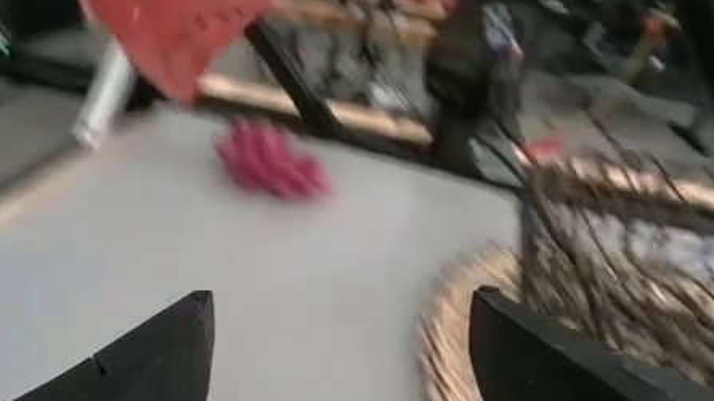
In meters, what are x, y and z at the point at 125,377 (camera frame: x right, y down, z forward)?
(-0.030, 0.023, 0.064)

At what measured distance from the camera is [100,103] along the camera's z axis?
1.717ft

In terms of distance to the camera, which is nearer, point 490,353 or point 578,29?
point 490,353

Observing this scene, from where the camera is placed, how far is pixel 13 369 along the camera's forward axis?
0.259 meters

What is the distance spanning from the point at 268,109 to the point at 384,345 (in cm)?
37.4

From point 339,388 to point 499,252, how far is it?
21.9 centimetres

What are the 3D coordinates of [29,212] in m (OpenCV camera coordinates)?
(-0.257, 0.009, 0.385)

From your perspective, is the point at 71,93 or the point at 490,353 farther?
the point at 71,93

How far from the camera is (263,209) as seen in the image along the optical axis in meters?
0.458

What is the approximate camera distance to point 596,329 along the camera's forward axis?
24.1 centimetres

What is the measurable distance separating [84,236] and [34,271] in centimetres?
5.2

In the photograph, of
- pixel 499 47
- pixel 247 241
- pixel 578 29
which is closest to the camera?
pixel 247 241

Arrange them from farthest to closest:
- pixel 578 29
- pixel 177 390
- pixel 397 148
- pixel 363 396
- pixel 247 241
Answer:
pixel 578 29
pixel 397 148
pixel 247 241
pixel 363 396
pixel 177 390

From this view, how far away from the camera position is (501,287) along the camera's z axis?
41.9 cm

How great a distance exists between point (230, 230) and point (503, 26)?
1.095 feet

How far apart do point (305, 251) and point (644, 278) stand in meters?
0.284

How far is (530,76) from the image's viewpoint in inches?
171.02

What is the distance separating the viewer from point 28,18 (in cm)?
291.8

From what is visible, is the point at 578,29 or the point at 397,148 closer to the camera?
the point at 397,148

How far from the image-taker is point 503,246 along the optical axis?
1.550 feet

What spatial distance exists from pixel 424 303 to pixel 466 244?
10.4 cm

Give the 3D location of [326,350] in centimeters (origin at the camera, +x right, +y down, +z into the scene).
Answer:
(-1.9, 9.4, 32.3)

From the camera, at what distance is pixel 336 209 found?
1.581 ft
